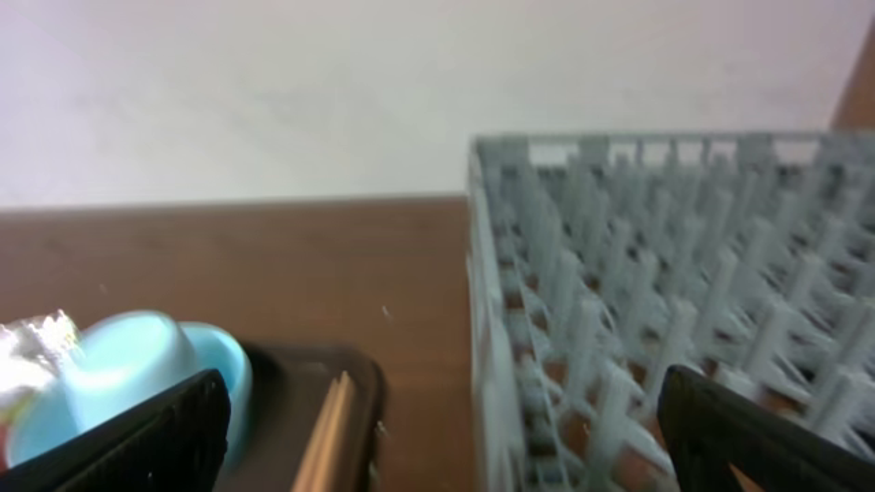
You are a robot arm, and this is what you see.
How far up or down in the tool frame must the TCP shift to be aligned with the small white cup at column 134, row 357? 78 mm down
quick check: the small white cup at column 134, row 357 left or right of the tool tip Left
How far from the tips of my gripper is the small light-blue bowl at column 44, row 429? Approx. 282 mm
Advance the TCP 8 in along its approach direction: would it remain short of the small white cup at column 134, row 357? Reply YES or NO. NO
